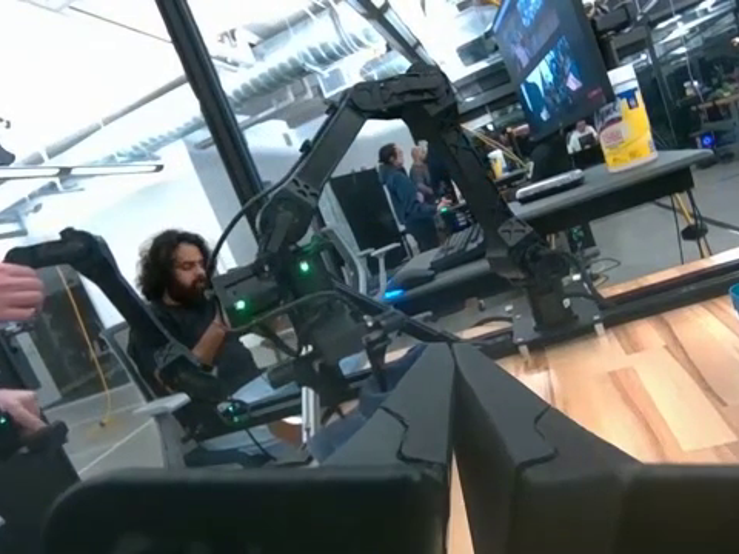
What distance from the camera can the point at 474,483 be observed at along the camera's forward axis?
81 mm

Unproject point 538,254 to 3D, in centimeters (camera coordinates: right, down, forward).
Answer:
(23.7, -3.1, 68.7)

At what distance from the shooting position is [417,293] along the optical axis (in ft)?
3.635

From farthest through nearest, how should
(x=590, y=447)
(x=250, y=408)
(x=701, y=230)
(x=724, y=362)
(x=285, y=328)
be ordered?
(x=701, y=230)
(x=250, y=408)
(x=285, y=328)
(x=724, y=362)
(x=590, y=447)

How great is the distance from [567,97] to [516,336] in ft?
2.081

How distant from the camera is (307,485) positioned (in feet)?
0.115

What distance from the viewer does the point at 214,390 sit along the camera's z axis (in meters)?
0.907

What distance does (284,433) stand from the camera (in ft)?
2.624

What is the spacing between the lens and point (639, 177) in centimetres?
94.5

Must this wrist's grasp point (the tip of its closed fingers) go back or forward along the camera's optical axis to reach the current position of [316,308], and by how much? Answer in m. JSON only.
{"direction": "forward", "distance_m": 0.486}

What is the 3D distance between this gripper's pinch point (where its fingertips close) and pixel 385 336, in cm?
54.2

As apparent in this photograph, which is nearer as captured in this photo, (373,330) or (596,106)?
(373,330)

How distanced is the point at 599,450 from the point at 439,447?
2.0cm

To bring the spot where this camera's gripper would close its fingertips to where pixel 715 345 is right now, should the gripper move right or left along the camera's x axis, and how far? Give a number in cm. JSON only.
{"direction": "right", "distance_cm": 35.8}

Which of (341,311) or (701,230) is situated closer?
(341,311)

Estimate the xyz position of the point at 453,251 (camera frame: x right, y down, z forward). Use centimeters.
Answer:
(21.0, -6.3, 123.2)

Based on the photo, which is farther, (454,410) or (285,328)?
(285,328)

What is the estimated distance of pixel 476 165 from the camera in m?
0.675

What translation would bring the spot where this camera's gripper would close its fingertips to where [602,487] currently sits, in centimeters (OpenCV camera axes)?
(0.2, -0.1, -6.6)

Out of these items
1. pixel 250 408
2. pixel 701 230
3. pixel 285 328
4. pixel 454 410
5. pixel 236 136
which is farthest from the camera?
pixel 701 230

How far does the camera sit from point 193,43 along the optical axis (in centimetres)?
73.8

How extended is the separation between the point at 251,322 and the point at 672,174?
84.3 cm

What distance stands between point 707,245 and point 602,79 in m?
0.578

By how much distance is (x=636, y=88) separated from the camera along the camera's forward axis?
1.020 m

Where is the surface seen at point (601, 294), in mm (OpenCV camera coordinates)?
(345, 26, 720)

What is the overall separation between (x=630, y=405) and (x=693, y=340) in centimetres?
14.0

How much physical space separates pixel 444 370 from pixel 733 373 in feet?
1.654
